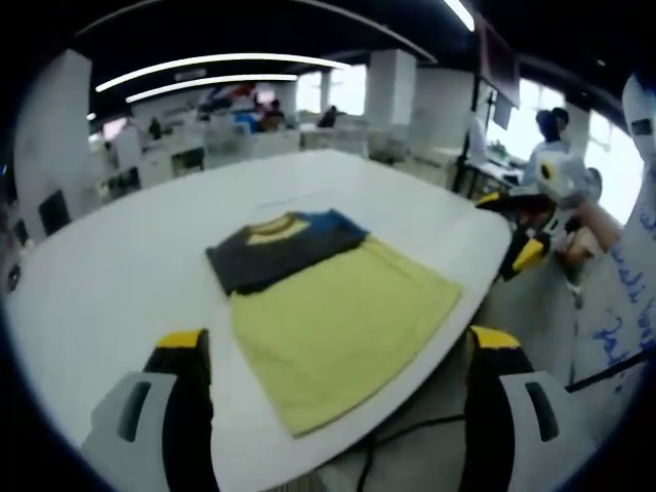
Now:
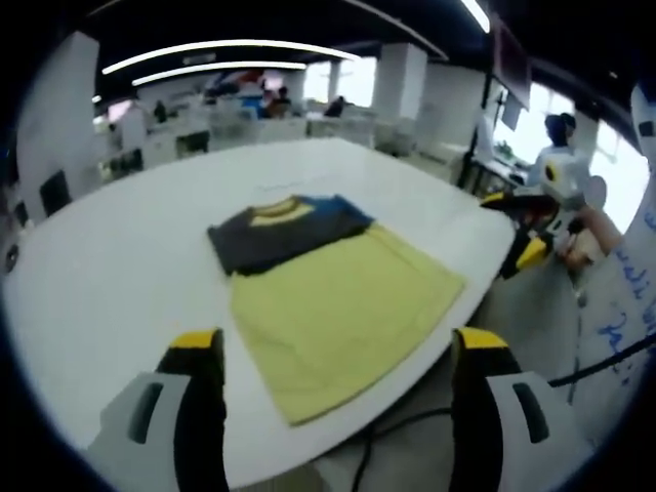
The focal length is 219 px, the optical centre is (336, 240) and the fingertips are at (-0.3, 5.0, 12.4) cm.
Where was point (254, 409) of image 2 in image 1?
[258, 422]
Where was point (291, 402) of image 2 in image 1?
[294, 416]
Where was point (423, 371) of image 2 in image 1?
[422, 380]
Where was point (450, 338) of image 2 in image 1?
[449, 346]
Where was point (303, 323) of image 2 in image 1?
[302, 339]
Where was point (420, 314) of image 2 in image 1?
[419, 322]
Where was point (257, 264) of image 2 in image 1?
[256, 283]
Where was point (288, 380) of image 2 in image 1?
[289, 394]
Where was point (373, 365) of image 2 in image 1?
[372, 377]
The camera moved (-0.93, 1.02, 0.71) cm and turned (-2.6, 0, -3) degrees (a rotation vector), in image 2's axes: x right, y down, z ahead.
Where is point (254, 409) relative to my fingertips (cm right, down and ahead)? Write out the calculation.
In image 1: (258, 422)
Lens distortion: too large to triangulate
Depth: about 16.9 cm
Right of the camera: about -8.7 cm
Down from the camera: about 18.1 cm
Offset = (right, down, depth) - fingertips = (-8.7, 18.1, 16.9) - (-0.3, 5.0, 12.4) = (-8.4, 13.1, 4.5) cm
Between the fingers? no
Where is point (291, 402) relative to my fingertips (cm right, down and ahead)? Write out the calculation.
In image 1: (294, 416)
Lens distortion: too large to triangulate
Depth: about 18.1 cm
Right of the camera: about -4.7 cm
Down from the camera: about 17.3 cm
Offset = (right, down, depth) - fingertips = (-4.7, 17.3, 18.1) - (-0.3, 5.0, 12.4) = (-4.4, 12.3, 5.7) cm
Between the fingers? no
